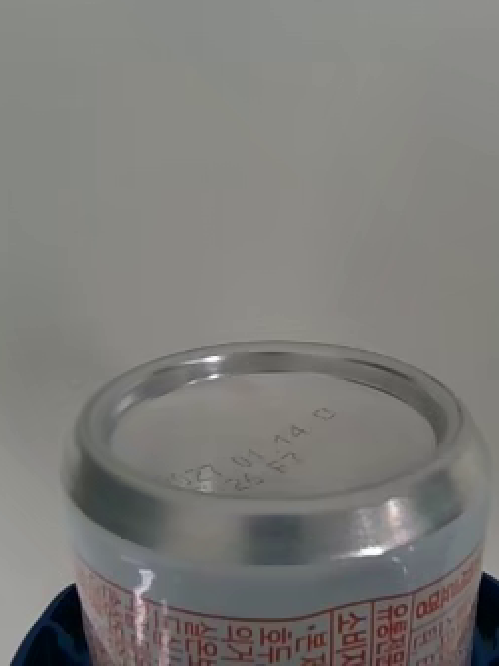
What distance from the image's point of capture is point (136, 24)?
0.15 m

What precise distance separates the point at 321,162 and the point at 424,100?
0.87 inches

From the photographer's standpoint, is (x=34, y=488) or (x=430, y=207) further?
(x=34, y=488)

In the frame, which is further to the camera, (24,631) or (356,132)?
(24,631)

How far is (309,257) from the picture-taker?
15.2 cm

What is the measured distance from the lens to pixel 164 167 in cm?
15.2

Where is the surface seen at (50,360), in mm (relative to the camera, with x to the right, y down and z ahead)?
(-41, 6, 162)

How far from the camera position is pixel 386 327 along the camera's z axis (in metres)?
0.15

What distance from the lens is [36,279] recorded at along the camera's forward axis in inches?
6.27

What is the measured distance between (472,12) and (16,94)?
0.09m

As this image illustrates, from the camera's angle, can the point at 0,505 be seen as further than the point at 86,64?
Yes

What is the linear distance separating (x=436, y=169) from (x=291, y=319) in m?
0.04

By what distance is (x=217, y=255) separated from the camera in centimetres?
15.4

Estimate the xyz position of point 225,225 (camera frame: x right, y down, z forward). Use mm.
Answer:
(-5, -21, 152)

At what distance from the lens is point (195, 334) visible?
157mm

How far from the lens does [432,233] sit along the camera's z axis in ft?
0.48

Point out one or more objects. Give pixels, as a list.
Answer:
- can (277, 575)
